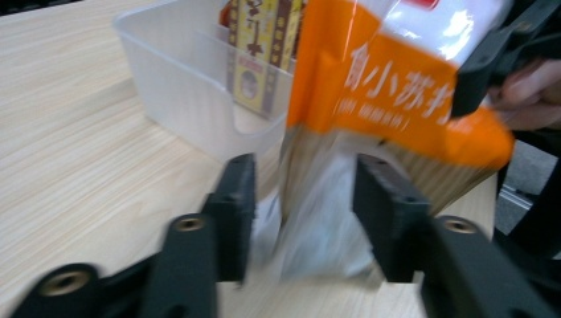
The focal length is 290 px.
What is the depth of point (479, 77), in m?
0.11
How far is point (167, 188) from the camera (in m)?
0.23
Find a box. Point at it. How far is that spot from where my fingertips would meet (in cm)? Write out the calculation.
Where the fingertips would meet: at (305, 178), depth ≈ 11.4 cm
Box: at (173, 39), depth ≈ 27.9 cm
Forward = object depth - fingertip depth = 27.9 - 11.4 = 16.5 cm
Right of the fingertips ≈ -11.4 cm
Down from the fingertips ≈ -12.5 cm
Distance = √(forward² + right² + down²) = √(16.5² + (-11.4)² + (-12.5)²) = 23.6 cm
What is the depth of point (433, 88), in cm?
12.4
